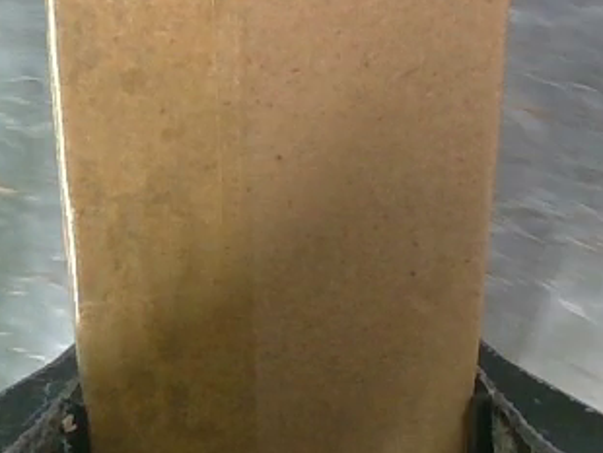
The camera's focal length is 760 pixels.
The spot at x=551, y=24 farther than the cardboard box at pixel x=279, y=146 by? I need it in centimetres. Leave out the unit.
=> 9.6
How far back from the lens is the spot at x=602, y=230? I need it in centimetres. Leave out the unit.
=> 18.7
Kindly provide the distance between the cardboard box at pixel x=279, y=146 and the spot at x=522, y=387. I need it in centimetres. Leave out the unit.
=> 4.6
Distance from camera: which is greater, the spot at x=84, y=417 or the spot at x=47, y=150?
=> spot at x=47, y=150
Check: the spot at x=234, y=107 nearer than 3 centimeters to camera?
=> no
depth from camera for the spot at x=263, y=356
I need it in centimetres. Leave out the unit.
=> 8.9
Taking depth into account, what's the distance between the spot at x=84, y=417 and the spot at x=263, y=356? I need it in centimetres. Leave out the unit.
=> 2.4
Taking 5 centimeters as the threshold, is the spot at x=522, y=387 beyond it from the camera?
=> yes
